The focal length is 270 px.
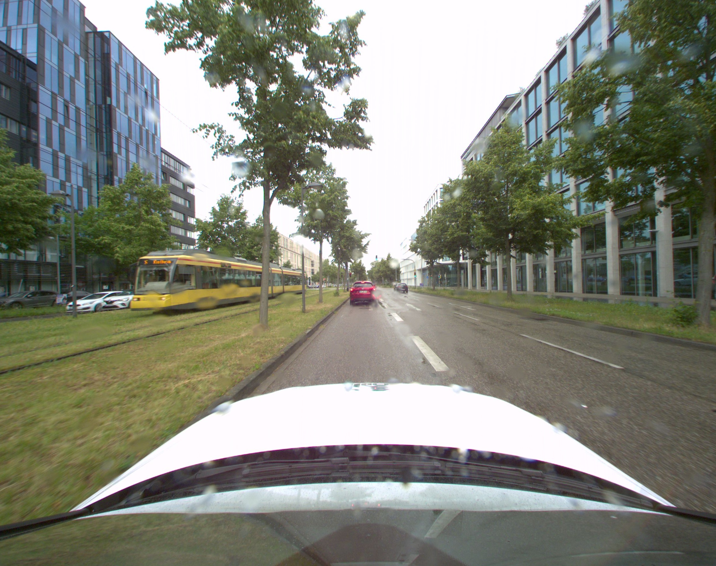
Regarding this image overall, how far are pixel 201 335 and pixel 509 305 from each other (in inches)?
572

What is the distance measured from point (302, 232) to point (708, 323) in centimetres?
1553

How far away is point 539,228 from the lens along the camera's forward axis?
1516cm

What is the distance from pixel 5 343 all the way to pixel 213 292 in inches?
349

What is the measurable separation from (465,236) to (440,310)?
1421cm

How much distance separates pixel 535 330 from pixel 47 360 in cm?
1158

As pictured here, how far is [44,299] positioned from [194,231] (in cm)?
1321

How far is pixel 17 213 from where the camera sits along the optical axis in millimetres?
17569

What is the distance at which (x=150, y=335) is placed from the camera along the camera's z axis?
25.2 feet

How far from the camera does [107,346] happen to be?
645 centimetres

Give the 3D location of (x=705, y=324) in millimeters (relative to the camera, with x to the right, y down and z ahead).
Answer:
(9478, 1182, 7414)

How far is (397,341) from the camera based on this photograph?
688 centimetres

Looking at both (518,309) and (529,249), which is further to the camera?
(529,249)

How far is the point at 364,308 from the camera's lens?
52.4 feet

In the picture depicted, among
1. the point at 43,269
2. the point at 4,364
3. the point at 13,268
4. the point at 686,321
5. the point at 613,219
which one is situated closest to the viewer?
the point at 4,364

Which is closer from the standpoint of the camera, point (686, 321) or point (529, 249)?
point (686, 321)

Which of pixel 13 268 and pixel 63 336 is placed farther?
pixel 13 268

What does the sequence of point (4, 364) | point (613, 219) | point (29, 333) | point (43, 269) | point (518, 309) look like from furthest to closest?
point (43, 269), point (613, 219), point (518, 309), point (29, 333), point (4, 364)

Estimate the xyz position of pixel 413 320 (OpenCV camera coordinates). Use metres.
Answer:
(2.00, 1.53, 10.68)

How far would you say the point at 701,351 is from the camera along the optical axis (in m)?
5.59

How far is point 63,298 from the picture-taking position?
23299 millimetres

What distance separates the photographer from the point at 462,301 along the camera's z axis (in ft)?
67.3

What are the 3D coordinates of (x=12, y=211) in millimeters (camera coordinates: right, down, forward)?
(-25066, -4896, 19146)
